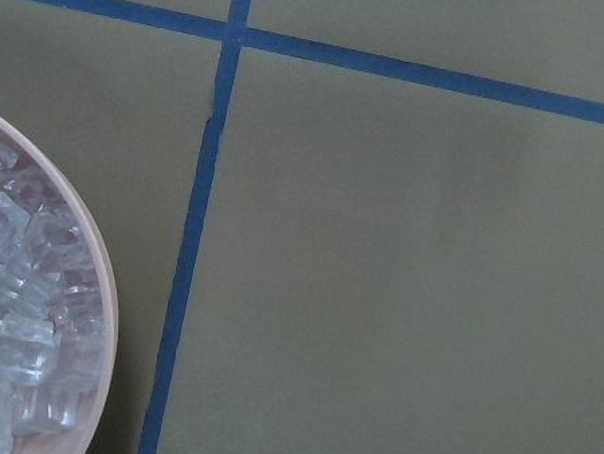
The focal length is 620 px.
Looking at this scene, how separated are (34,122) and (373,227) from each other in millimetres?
189

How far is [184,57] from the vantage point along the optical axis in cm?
32.7

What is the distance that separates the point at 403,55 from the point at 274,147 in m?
0.083

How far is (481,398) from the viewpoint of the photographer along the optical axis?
1.116 feet

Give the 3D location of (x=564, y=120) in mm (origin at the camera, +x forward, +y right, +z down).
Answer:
(337, 139, -56)

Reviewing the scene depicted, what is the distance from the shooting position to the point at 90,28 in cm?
32.5

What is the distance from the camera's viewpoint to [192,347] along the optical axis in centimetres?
33.2

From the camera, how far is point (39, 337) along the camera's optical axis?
275mm

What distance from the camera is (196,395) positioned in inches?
13.11

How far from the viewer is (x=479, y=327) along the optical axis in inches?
13.35

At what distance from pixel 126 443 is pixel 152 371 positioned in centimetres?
4.3

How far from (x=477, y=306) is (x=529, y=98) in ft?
0.373

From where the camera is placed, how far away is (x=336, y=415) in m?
0.337

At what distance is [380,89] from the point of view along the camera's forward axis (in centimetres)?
33.2

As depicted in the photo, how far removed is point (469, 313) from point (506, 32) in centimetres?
15.0

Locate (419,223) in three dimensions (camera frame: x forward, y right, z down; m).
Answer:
(0.336, 0.063, -0.002)

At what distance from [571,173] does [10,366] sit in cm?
29.8

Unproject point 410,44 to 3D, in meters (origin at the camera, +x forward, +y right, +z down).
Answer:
(0.332, 0.057, -0.095)
